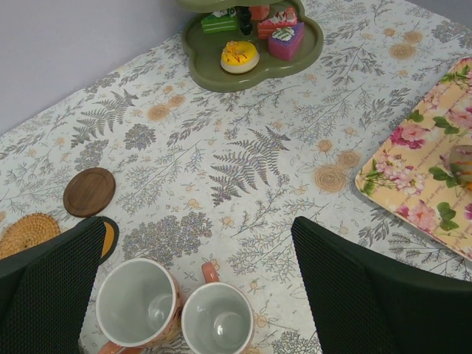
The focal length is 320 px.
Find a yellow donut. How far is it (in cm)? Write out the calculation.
Position in the image: (238, 55)
Edges: (220, 57), (259, 57)
Apparent size = 259 - 220 = 39 px
Physical size ≈ 6.8 cm
Distance from the camera = focal length * physical size / apparent size = 320 * 6.8 / 39 = 55.8 cm
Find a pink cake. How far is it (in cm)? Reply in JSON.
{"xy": [286, 40], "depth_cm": 54.2}
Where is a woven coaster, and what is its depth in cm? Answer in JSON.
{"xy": [26, 234], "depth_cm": 48.8}
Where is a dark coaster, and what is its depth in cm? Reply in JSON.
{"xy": [89, 192], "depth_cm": 50.6}
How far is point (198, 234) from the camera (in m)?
0.43
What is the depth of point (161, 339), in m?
0.30
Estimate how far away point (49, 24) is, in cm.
55.0
